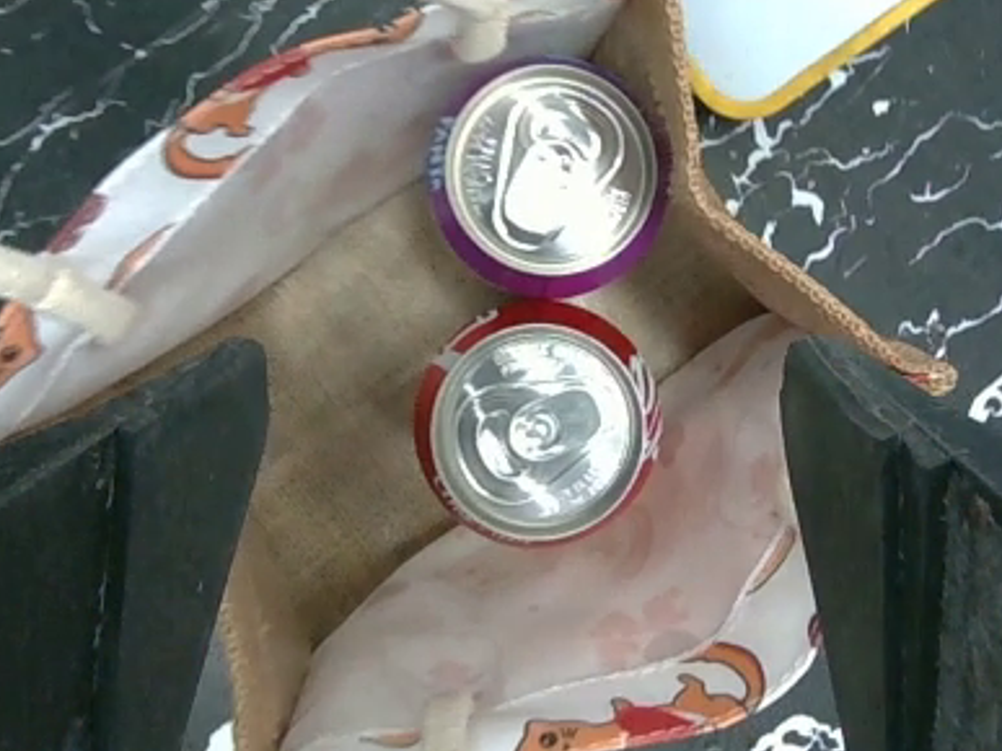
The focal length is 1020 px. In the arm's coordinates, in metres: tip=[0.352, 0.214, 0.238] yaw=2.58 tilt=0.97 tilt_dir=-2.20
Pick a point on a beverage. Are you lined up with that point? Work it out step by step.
Beverage: at (537, 413)
Spot straight below the gripper: (492, 342)
Offset right in the image ≈ 0.011 m
Offset up in the image ≈ -0.018 m
Image right, in the arm's axes = (cos(yaw), sin(yaw)) = (cos(2.58), sin(2.58)) = (-0.846, 0.533)
Image up, in the arm's axes = (-sin(yaw), cos(yaw)) = (-0.533, -0.846)
Move = offset right · image right + offset up · image up = 0.011 · (-0.846, 0.533) + (-0.018) · (-0.533, -0.846) = (0.000, 0.021) m
New position = tip + move = (0.352, 0.214) + (0.000, 0.021) = (0.352, 0.235) m
Distance to move = √(0.000² + 0.021²) = 0.021 m
Lined up (within 0.02 m)? 0.021 ≥ 0.02, so no
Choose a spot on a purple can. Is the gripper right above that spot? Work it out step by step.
Purple can: at (547, 172)
Spot straight below the gripper: (492, 342)
Offset right in the image ≈ 0.013 m
Offset up in the image ≈ 0.043 m
Image right, in the arm's axes = (cos(yaw), sin(yaw)) = (cos(2.58), sin(2.58)) = (-0.846, 0.533)
Image up, in the arm's axes = (-sin(yaw), cos(yaw)) = (-0.533, -0.846)
Move = offset right · image right + offset up · image up = 0.013 · (-0.846, 0.533) + 0.043 · (-0.533, -0.846) = (-0.034, -0.029) m
New position = tip + move = (0.352, 0.214) + (-0.034, -0.029) = (0.318, 0.185) m
Distance to move = √((-0.034)² + (-0.029)²) = 0.045 m
Lined up (within 0.02 m)? 0.045 ≥ 0.02, so no
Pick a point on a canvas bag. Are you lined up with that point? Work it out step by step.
Canvas bag: at (415, 659)
Spot straight below the gripper: (492, 342)
Offset right in the image ≈ -0.019 m
Offset up in the image ≈ -0.085 m
Image right, in the arm's axes = (cos(yaw), sin(yaw)) = (cos(2.58), sin(2.58)) = (-0.846, 0.533)
Image up, in the arm's axes = (-sin(yaw), cos(yaw)) = (-0.533, -0.846)
Move = offset right · image right + offset up · image up = -0.019 · (-0.846, 0.533) + (-0.085) · (-0.533, -0.846) = (0.061, 0.062) m
New position = tip + move = (0.352, 0.214) + (0.061, 0.062) = (0.413, 0.276) m
Distance to move = √(0.061² + 0.062²) = 0.087 m
Lined up (within 0.02 m)? 0.087 ≥ 0.02, so no
